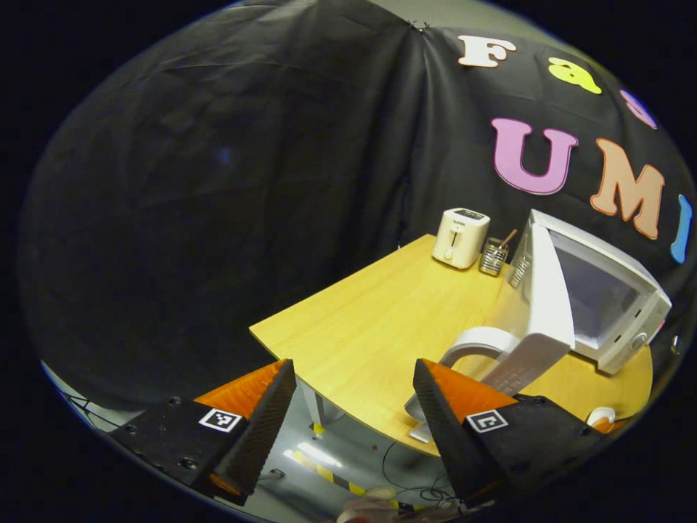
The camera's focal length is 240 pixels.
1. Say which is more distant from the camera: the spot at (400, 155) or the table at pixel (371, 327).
The spot at (400, 155)
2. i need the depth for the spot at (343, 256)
About 81.1 cm
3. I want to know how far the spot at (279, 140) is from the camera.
About 45.8 cm
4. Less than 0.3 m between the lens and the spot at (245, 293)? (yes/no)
No
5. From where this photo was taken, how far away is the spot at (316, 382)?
About 28.4 cm
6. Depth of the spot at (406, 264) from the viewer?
About 63.4 cm
